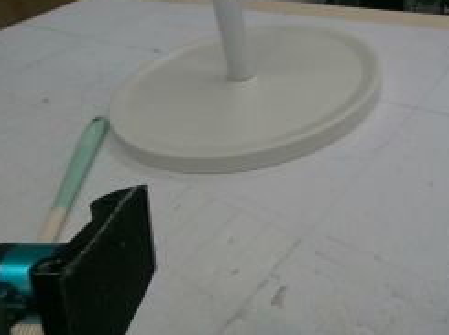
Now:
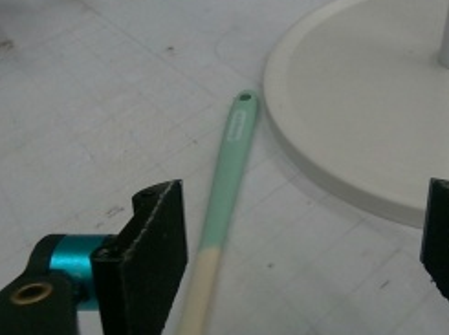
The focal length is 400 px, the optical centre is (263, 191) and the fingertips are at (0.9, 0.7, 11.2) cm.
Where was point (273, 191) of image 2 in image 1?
[111, 172]
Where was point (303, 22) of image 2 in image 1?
[144, 68]
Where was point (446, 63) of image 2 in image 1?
[233, 77]
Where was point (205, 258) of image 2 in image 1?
[54, 214]
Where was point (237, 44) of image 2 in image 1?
[98, 90]
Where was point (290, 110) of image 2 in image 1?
[124, 120]
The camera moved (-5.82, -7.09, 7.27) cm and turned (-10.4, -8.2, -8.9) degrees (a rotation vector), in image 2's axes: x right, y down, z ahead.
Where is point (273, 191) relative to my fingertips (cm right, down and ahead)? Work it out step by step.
Same point in image 1: (111, 172)
Lens distortion: small
Corrected for the turn = (111, 172) rotated by (10.4, 8.2, 8.9) degrees = (180, 81)
Parallax in y = 81 - 191 = -110 px
Pixels from centre = 81 - 191 = -110 px
Depth = (focal length × move down - pixels from centre × move ahead) / parallax = (400 × (-7.09) - (-110) × 7.27) / (-110) = (-2836 - (-799.7)) / (-110) = -2036.3 / (-110) = 18.5 cm
Right of the camera = (x - centre x) × depth / focal length = (273 - 263) × 18.5 / 400 = 0.5 cm
Down from the camera = (y - centre y) × depth / focal length = (191 - 191) × 18.5 / 400 = 0.0 cm
From the fingertips = (right, down, depth) - fingertips = (0.5, 0.0, 18.5) - (0.9, 0.7, 11.2) = (-0.4, -0.7, 7.3) cm
Is that point where the fingertips would close? no
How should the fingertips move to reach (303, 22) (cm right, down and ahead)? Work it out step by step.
Same point in image 1: (144, 68)
Lens distortion: small
Corrected for the turn = (144, 68) rotated by (10.4, 8.2, 8.9) degrees = (224, -26)
Parallax in x = 224 - 303 = -79 px
Pixels from centre = 224 - 263 = -39 px
Depth = (focal length × move right - pixels from centre × move ahead) / parallax = (400 × (-5.82) - (-39) × 7.27) / (-79) = (-2328 - (-283.53)) / (-79) = -2044.47 / (-79) = 25.9 cm
Right of the camera = (x - centre x) × depth / focal length = (303 - 263) × 25.9 / 400 = 2.6 cm
Down from the camera = (y - centre y) × depth / focal length = (22 - 191) × 25.9 / 400 = -10.9 cm
From the fingertips = (right, down, depth) - fingertips = (2.6, -10.9, 25.9) - (0.9, 0.7, 11.2) = (1.7, -11.6, 14.7) cm
Is that point where the fingertips would close? no
